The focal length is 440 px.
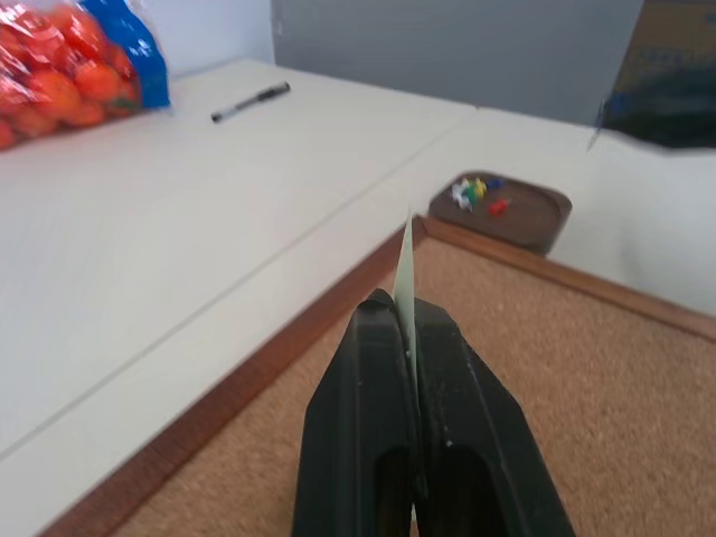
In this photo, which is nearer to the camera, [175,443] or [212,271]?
[175,443]

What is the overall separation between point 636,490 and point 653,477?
0.39 inches

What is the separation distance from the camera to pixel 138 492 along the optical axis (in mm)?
147

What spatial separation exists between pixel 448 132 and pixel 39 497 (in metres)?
0.435

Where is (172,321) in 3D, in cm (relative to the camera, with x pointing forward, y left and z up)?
(23.0, 9.7, -2.6)

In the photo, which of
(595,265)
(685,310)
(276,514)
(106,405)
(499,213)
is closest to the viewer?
(276,514)

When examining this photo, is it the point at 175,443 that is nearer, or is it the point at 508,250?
the point at 175,443

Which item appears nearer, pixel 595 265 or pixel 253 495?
pixel 253 495

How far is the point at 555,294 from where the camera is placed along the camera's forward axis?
236 mm

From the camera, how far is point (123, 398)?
19.0 cm

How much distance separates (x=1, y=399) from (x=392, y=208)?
0.818 feet

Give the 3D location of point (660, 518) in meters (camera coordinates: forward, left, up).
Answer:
(0.145, -0.100, -0.082)

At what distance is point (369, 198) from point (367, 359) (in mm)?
283

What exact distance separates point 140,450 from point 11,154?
0.375 metres

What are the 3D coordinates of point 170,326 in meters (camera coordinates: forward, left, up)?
(0.227, 0.097, -0.028)

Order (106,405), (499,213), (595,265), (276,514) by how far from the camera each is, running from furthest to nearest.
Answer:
(499,213)
(595,265)
(106,405)
(276,514)

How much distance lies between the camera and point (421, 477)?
62mm

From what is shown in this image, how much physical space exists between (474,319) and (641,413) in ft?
0.258

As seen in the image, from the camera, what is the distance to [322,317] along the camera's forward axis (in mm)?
217

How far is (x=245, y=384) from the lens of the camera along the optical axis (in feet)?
0.601

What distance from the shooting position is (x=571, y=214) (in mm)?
326

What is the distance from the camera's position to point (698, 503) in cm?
15.0

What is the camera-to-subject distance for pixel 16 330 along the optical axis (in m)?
0.220
